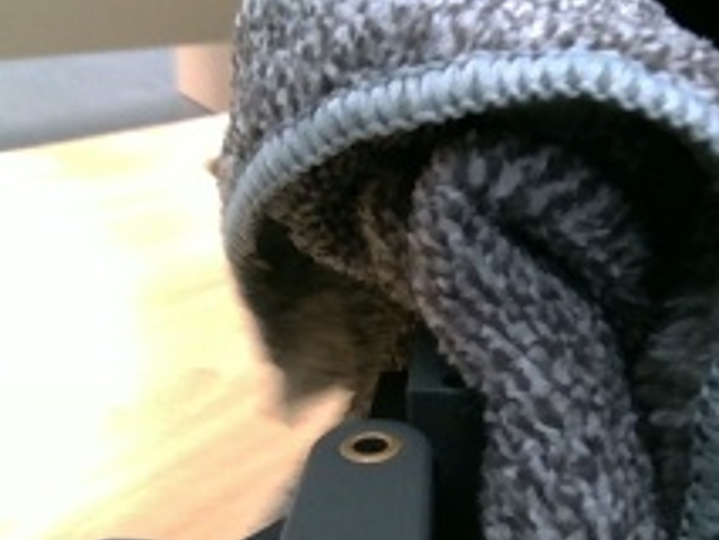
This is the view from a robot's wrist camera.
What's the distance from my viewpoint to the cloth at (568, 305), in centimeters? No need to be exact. 8 cm
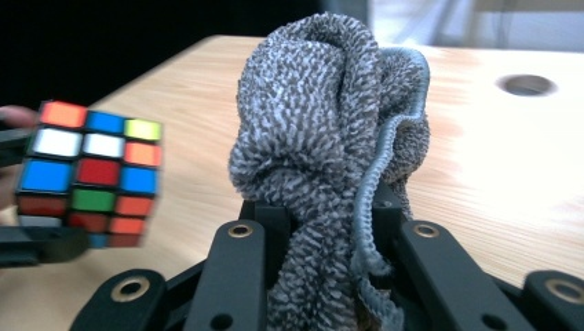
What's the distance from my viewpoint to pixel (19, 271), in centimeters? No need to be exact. 25 cm
